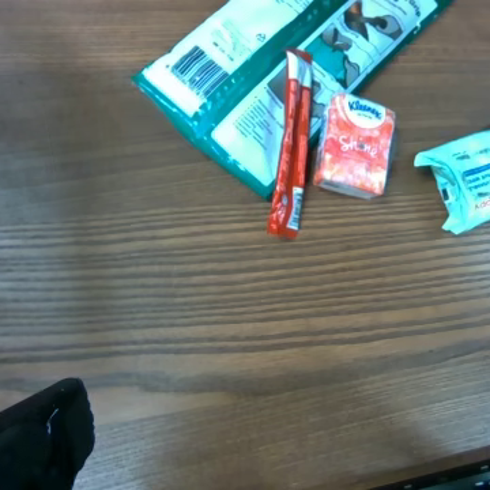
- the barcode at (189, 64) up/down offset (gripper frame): 5 cm up.
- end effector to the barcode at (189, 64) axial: 30 cm.
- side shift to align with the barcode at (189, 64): 9 cm left.
